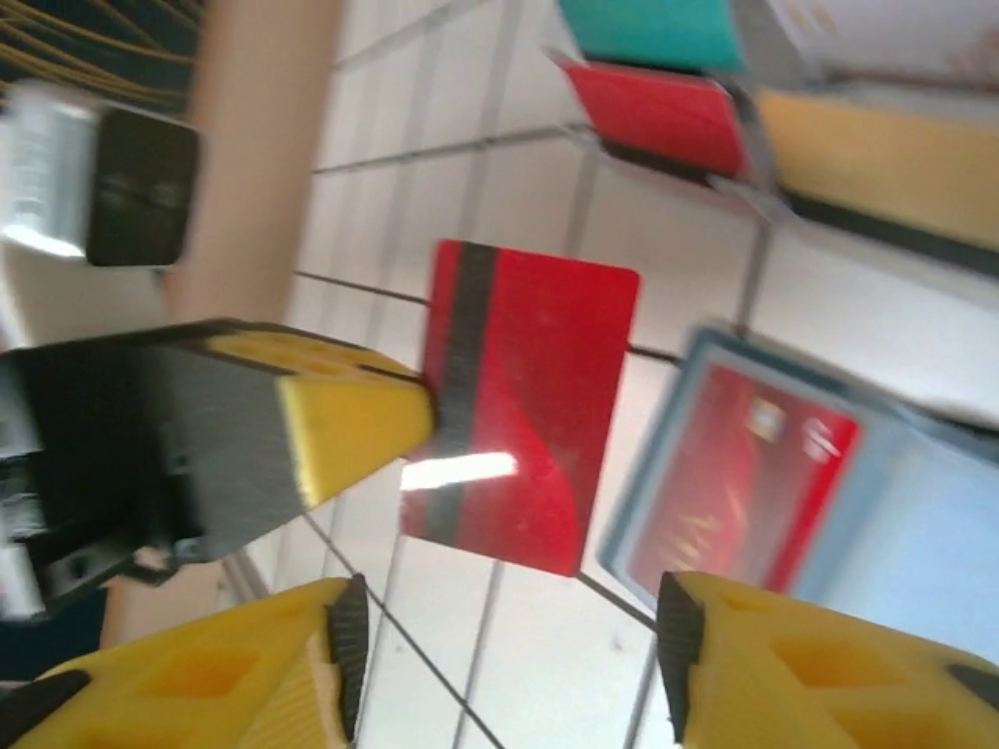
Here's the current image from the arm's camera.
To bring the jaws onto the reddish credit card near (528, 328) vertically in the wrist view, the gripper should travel 0.015m up.
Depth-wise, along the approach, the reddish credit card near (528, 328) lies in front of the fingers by 0.077m.
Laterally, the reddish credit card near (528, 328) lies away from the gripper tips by 0.005m right.
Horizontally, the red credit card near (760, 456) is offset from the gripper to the right.
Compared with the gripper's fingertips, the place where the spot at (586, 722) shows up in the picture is lower.
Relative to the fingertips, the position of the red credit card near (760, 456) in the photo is higher.
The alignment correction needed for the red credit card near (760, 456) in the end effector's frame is 0.080m right and 0.035m down.
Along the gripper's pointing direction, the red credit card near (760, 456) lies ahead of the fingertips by 0.095m.
